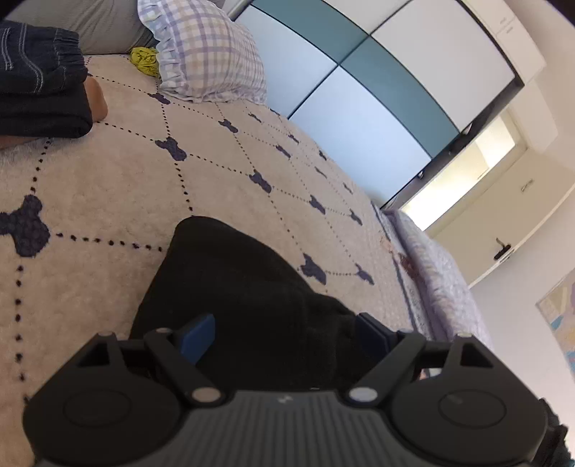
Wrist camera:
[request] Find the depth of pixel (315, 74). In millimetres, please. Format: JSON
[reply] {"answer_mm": 1341}
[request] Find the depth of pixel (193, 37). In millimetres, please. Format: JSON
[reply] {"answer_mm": 477}
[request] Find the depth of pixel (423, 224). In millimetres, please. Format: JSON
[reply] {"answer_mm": 2553}
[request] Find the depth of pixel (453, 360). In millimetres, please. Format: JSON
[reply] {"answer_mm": 69}
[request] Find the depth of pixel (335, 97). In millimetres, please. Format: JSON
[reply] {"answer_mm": 1399}
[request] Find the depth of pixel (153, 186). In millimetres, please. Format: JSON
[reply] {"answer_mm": 301}
